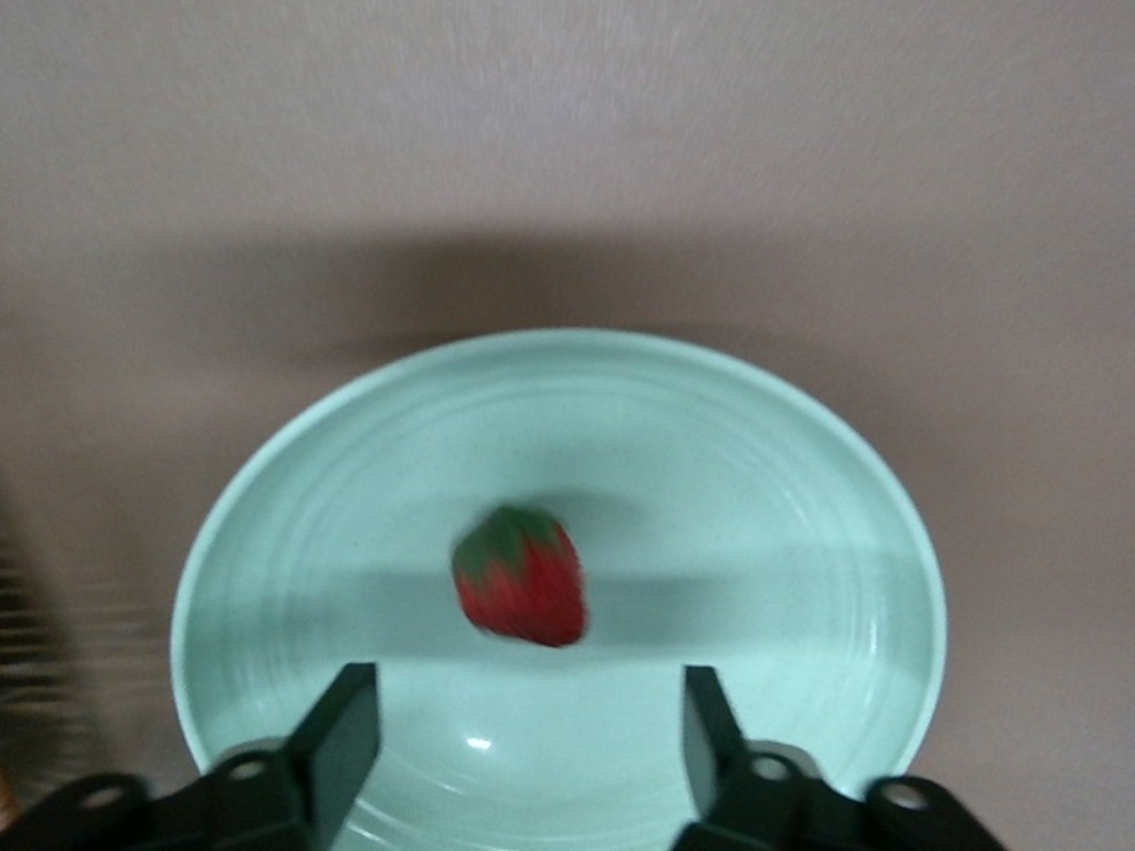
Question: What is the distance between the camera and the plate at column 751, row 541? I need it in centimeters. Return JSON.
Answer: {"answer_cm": 19}

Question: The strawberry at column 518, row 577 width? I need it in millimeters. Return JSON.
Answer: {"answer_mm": 30}

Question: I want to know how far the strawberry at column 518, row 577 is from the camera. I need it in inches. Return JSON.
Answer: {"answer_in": 6}

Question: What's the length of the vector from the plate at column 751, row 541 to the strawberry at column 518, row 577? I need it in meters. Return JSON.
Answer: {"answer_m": 0.07}

